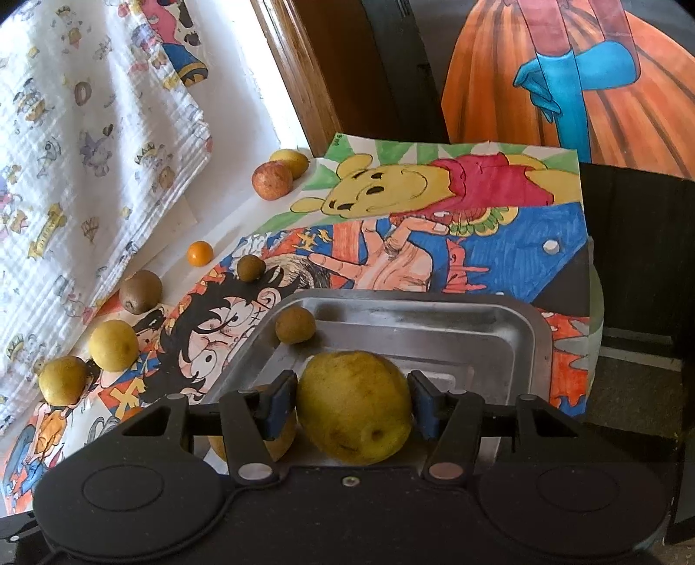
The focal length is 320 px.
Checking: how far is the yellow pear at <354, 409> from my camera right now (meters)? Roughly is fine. About 0.11 meters.
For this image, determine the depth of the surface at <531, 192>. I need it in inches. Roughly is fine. Approximately 11 inches.
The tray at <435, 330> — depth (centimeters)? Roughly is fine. Approximately 19 centimeters.
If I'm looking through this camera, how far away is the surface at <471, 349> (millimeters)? The surface at <471, 349> sits about 175 millimeters away.
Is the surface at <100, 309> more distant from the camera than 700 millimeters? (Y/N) N
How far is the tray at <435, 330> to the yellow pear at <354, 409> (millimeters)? Estimated: 104 millimeters.
